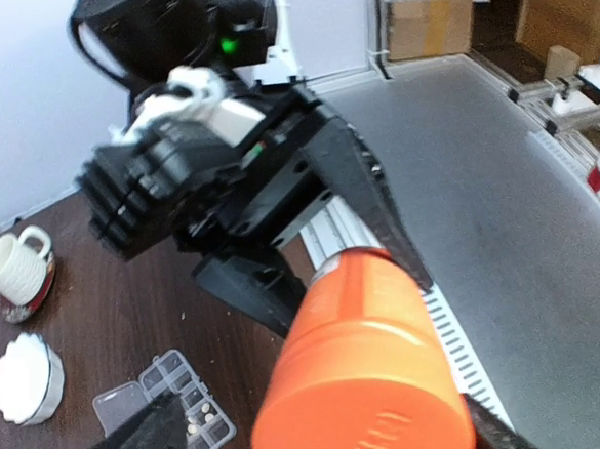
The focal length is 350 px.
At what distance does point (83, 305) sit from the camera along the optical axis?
0.456 meters

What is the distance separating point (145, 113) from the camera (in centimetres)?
8.4

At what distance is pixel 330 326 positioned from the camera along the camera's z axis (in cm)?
8.0

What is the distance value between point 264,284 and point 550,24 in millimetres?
2940

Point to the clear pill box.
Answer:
(170,386)

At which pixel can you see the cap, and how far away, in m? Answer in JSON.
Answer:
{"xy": [370, 412], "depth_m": 0.059}

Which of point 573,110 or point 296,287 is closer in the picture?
point 296,287

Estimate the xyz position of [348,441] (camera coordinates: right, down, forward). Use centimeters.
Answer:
(1.0, 4.5, 6.1)

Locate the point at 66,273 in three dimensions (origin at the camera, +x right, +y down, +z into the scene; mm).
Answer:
(-405, 80, 501)

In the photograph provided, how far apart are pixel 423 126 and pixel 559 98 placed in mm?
345

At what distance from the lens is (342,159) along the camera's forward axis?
0.135m

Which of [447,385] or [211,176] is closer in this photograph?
[447,385]

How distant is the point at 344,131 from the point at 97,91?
0.635m

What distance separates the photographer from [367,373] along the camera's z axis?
5.9 centimetres

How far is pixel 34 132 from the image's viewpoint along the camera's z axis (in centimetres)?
56.1

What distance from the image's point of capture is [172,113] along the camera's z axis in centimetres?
9.4

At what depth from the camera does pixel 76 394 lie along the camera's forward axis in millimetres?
370

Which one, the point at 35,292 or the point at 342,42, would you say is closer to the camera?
the point at 35,292

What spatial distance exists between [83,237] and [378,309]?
0.614 meters
